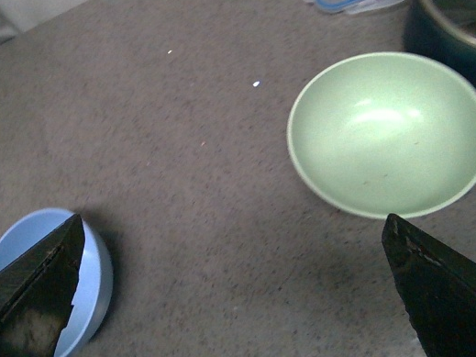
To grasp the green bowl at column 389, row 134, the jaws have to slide right.
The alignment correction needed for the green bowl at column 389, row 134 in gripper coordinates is 6.0 in right and 3.1 in down.
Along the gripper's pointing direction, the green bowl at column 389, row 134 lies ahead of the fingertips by 7.5 in.
